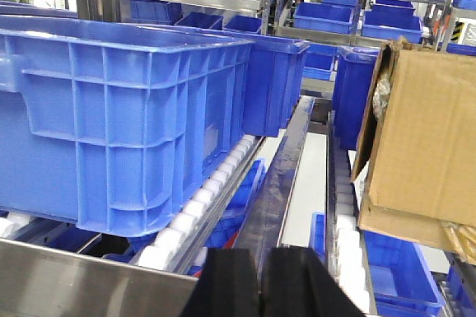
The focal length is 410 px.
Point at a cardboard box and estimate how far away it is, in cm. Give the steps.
Location: (445, 138)
Opposite edges: (432, 247), (465, 56)
Apparent span = sqrt((465 - 432)^2 + (247 - 56)^2) = 194 px
Real span ≈ 19.5 cm
Depth = focal length * real span / apparent span = 410 * 19.5 / 194 = 41.2 cm
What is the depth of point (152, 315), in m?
0.303
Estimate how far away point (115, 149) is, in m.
0.345
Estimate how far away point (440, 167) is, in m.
0.410
